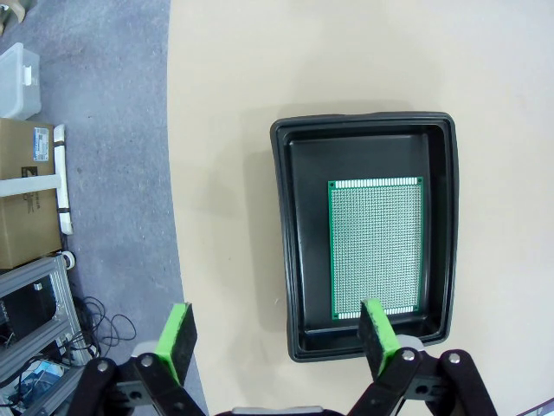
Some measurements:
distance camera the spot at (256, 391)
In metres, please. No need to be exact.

0.28 metres.

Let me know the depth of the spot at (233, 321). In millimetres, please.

266 millimetres.

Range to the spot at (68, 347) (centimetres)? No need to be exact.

115 centimetres.

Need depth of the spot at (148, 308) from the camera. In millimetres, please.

1232 millimetres.

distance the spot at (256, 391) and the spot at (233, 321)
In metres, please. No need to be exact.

0.08 metres.

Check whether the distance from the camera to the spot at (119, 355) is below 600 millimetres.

No.

